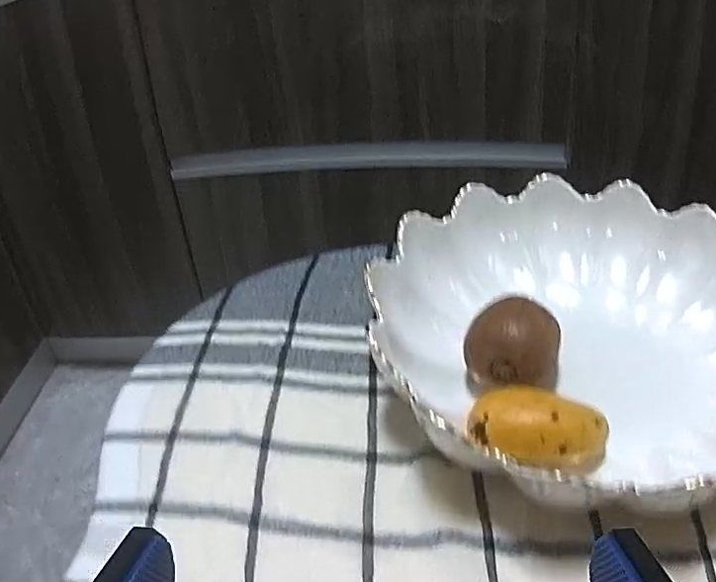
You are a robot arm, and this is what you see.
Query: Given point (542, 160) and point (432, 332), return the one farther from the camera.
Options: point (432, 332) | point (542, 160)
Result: point (542, 160)
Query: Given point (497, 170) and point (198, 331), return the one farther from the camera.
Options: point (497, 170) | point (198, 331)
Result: point (497, 170)
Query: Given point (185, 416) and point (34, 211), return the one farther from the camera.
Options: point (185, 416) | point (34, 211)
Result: point (34, 211)
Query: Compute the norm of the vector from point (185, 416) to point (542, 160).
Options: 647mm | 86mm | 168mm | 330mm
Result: 647mm
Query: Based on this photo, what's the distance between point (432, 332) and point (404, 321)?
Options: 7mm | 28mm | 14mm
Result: 28mm
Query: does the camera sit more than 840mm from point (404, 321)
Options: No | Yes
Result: No
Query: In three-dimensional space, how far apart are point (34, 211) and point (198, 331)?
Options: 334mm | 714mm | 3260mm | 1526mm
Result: 714mm
